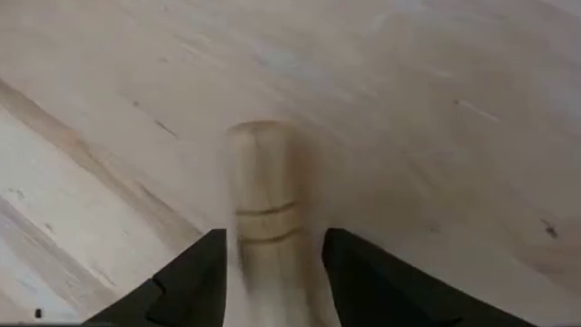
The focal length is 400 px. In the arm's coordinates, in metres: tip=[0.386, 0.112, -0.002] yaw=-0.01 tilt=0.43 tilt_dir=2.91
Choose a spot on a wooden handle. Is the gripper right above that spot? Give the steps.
Wooden handle: pixel (267, 212)
Going straight down, the gripper lands at: (275, 242)
Offset right in the image ≈ -0.001 m
Offset up in the image ≈ 0.010 m
Image right, in the arm's axes = (cos(yaw), sin(yaw)) = (cos(-0.01), sin(-0.01)) = (1.000, -0.010)
Image up, in the arm's axes = (-sin(yaw), cos(yaw)) = (0.010, 1.000)
Move = offset right × image right + offset up × image up = -0.001 × (1.000, -0.010) + 0.010 × (0.010, 1.000) = (-0.001, 0.010) m
Goal = tip + move = (0.386, 0.112) + (-0.001, 0.010) = (0.385, 0.122) m
Length of the move = √((-0.001)² + 0.010²) = 0.010 m
Lined up (within 0.02 m)? 0.010 < 0.02, so yes
